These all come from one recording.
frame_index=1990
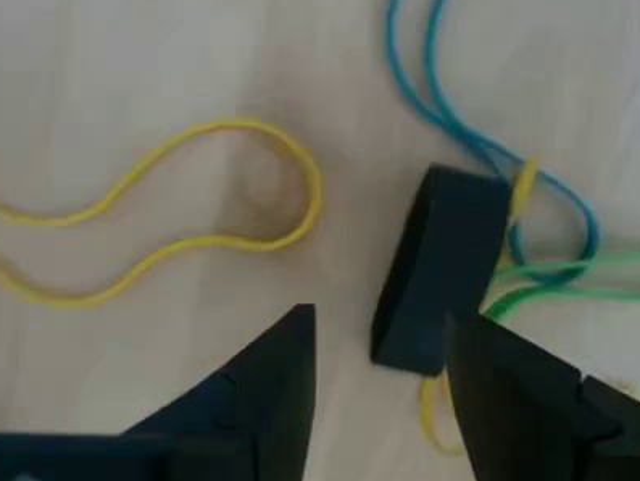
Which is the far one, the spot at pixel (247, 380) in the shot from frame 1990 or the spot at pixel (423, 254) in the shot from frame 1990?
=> The spot at pixel (423, 254) in the shot from frame 1990
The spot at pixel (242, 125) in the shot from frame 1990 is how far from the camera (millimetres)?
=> 140 millimeters
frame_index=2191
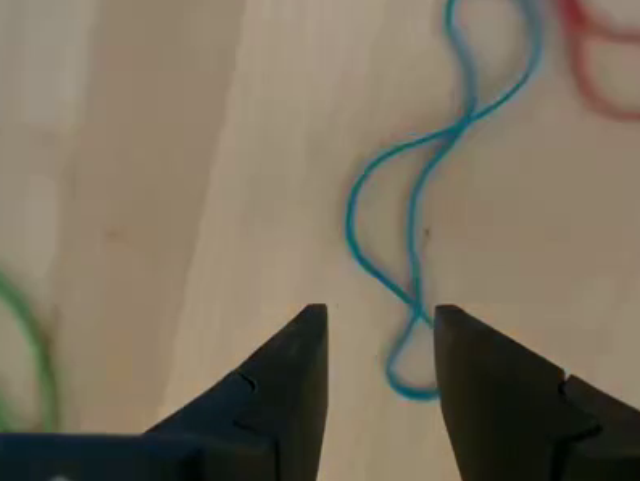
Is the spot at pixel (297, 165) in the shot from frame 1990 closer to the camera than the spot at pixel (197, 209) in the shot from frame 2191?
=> Yep
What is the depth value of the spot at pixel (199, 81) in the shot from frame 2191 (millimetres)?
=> 165 millimeters
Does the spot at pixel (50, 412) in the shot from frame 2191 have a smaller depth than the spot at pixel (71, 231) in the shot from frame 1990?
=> Nope
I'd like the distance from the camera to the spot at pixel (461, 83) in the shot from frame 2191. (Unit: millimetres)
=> 155 millimeters
